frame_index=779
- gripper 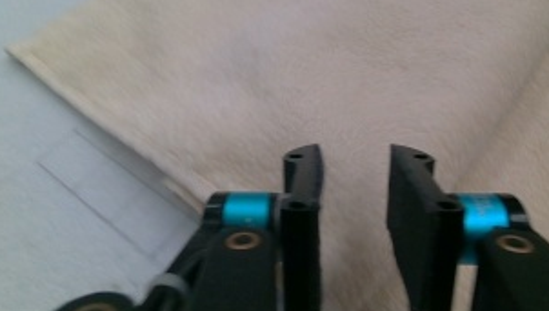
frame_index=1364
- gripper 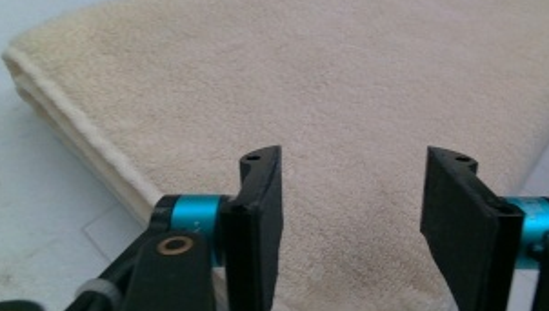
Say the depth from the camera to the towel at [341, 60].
Around 19.4 centimeters.

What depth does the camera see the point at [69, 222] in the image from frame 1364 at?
Around 15.4 centimeters.

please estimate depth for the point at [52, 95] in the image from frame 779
Around 19.8 centimeters.

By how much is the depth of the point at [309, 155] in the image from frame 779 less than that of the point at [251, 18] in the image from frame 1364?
10.6 centimeters.

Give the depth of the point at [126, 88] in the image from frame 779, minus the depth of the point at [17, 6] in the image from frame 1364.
-4.7 centimeters.

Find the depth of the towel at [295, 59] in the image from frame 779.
Around 19.8 centimeters.

